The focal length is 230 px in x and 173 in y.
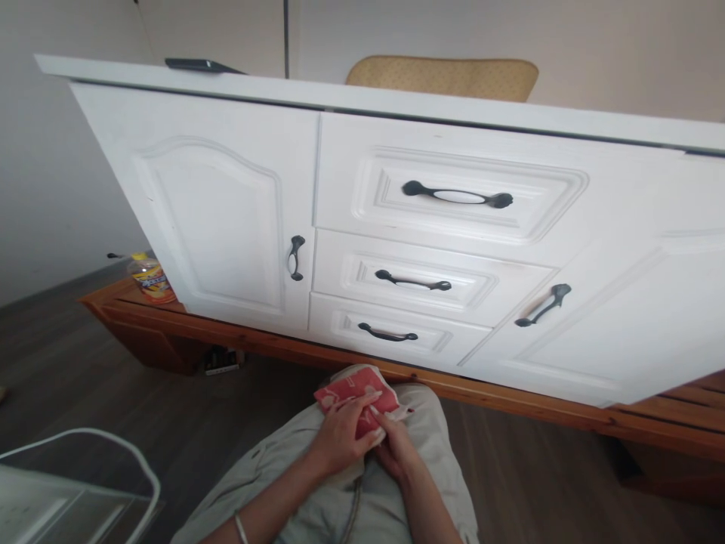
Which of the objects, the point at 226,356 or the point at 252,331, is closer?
the point at 252,331

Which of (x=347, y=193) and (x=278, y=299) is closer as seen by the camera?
(x=347, y=193)

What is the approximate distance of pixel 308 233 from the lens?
1.381 ft

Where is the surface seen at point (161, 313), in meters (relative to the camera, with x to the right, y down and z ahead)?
(-0.660, 0.182, 0.747)

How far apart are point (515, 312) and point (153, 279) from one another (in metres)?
0.97

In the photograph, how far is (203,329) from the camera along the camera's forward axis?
70.6 cm

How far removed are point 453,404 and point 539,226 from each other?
3.841ft

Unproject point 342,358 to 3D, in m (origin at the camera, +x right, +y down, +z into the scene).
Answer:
(-0.058, 0.325, 0.669)

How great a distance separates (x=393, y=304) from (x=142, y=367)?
130.3cm

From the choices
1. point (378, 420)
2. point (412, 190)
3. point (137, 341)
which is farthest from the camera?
point (137, 341)

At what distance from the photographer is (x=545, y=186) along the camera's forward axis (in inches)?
11.48

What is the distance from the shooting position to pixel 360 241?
0.41 m

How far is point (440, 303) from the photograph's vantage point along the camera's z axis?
0.48 meters

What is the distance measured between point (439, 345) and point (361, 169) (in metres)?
0.53

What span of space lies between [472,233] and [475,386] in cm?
59.1

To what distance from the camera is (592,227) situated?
32.5cm

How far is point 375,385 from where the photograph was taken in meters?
0.52

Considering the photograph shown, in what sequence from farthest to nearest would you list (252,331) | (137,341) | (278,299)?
(137,341) → (252,331) → (278,299)

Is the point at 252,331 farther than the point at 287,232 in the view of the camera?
Yes

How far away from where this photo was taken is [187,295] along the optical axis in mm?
655

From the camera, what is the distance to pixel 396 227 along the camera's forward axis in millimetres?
365

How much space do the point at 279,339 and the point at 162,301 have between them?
0.46 metres

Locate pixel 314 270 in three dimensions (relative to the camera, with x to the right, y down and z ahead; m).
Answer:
(-0.099, -0.004, 0.482)
